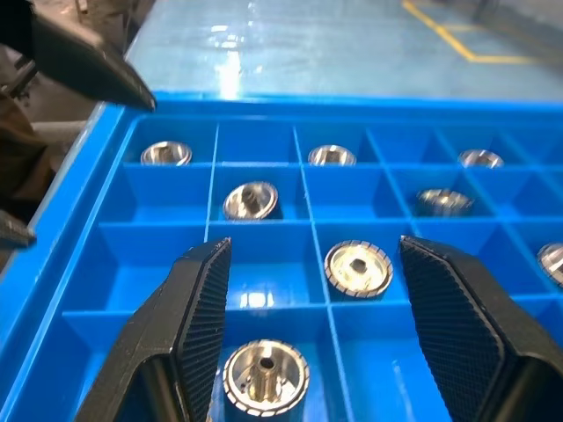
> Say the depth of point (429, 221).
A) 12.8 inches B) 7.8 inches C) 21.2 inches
B) 7.8 inches
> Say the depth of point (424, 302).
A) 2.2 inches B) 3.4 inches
B) 3.4 inches
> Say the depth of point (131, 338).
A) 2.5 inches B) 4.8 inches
A) 2.5 inches
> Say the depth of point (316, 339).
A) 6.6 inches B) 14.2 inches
A) 6.6 inches
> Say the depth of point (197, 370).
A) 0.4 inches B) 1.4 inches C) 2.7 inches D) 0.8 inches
C) 2.7 inches
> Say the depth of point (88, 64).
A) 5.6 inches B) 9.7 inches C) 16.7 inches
A) 5.6 inches
